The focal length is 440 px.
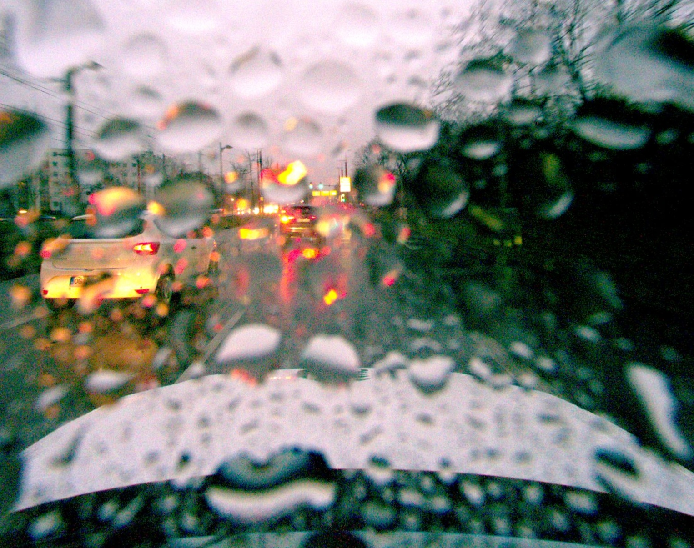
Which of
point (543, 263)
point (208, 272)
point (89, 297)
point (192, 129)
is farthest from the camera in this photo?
point (192, 129)

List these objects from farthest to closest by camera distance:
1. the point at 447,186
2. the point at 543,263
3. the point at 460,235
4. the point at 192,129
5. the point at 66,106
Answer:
1. the point at 447,186
2. the point at 192,129
3. the point at 460,235
4. the point at 66,106
5. the point at 543,263

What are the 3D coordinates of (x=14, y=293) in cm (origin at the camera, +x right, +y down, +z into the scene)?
(-416, 24, 545)

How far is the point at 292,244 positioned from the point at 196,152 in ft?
49.0

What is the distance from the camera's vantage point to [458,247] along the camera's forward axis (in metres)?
15.9

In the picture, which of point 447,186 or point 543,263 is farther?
point 447,186

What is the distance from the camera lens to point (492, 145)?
29813 mm

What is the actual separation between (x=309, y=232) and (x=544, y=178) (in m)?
16.9

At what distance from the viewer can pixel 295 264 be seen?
672 inches

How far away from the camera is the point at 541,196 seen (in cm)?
2254

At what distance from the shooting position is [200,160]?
2810 cm

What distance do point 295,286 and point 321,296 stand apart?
1081mm

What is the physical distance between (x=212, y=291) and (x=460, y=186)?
99.2ft

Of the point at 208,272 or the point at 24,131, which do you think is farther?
the point at 24,131

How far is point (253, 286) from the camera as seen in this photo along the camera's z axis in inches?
324

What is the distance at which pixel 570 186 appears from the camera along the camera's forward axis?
21.6 meters

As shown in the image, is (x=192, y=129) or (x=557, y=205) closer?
(x=557, y=205)

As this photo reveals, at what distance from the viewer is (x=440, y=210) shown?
104ft

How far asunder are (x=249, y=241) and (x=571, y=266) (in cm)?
1106

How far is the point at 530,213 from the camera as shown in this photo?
20318 mm

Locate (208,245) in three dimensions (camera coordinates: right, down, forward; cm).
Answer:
(-275, -57, 868)

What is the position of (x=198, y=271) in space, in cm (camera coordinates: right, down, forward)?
(-275, -7, 815)

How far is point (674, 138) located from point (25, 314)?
19.1 meters
